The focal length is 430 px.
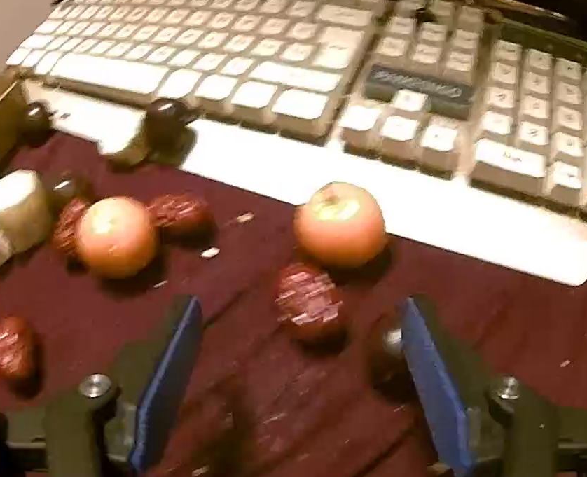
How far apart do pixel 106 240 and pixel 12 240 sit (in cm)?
6.8

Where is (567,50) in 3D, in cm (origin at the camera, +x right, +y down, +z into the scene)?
(16.4, -10.8, 20.1)

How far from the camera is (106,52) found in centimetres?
25.3

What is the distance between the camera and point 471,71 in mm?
199

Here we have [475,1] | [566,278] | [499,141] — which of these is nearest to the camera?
[566,278]

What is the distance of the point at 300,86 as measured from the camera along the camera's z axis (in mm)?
208

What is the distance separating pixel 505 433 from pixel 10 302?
20.3 cm

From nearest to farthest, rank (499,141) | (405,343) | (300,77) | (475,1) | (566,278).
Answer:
1. (405,343)
2. (566,278)
3. (499,141)
4. (300,77)
5. (475,1)

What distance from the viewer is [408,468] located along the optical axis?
0.125m

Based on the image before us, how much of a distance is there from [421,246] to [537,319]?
5.9 cm

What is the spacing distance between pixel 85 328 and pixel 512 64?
0.806 ft

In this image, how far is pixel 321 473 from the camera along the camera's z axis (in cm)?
12.7

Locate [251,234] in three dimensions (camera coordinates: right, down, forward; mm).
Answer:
(-19, -2, 189)

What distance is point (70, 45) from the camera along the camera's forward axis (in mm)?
266

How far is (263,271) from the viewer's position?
17.6 centimetres

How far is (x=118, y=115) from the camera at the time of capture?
243 mm

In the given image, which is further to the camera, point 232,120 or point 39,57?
point 39,57

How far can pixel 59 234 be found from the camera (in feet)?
0.575

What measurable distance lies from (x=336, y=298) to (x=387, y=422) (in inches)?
1.88

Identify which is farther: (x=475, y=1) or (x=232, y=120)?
(x=475, y=1)

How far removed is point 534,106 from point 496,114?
2.3cm

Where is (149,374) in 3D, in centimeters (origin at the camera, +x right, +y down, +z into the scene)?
(-3.0, 2.9, 8.3)

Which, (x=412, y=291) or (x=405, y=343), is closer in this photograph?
(x=405, y=343)
